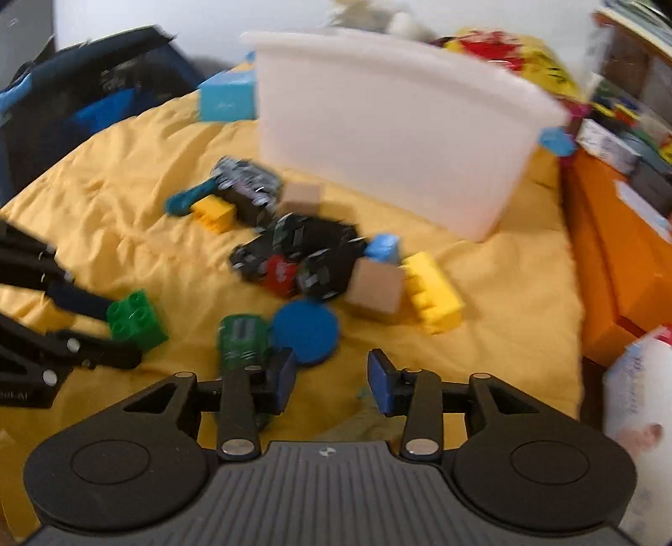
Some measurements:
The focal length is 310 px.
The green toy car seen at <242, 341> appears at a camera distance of 6 inches.
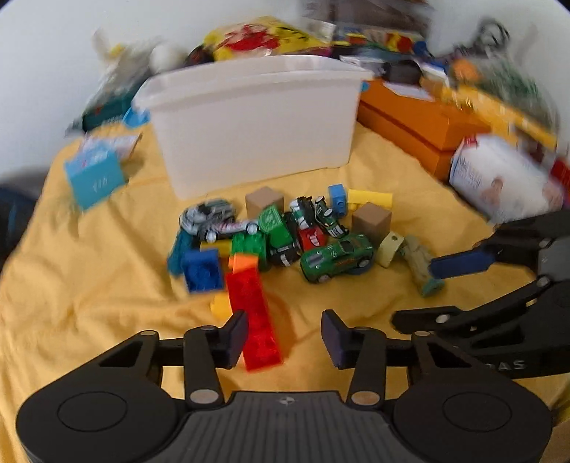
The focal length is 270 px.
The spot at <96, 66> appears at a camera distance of 21 inches.
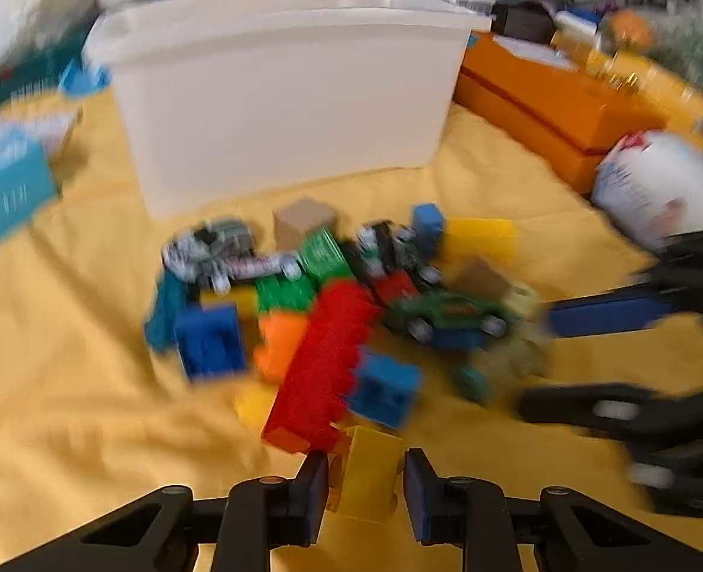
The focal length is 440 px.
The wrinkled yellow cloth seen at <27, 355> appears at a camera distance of 8 inches.
